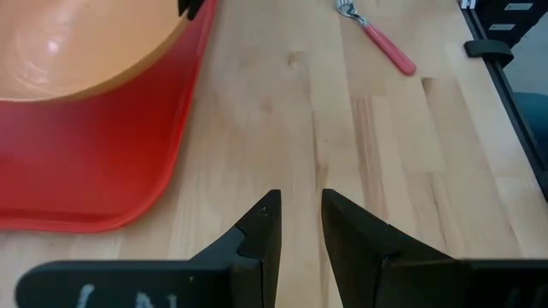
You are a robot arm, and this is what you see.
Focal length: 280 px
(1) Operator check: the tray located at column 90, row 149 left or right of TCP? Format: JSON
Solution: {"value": "left"}
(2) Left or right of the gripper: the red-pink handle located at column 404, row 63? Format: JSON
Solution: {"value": "right"}
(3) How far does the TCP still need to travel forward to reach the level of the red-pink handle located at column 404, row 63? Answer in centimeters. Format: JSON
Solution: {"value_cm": 28.1}
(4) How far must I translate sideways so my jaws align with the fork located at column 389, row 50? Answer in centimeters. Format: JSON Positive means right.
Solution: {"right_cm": 13.9}
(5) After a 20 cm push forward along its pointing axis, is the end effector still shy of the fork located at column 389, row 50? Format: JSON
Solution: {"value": true}
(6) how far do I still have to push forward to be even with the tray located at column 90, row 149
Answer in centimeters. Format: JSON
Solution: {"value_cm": 19.4}
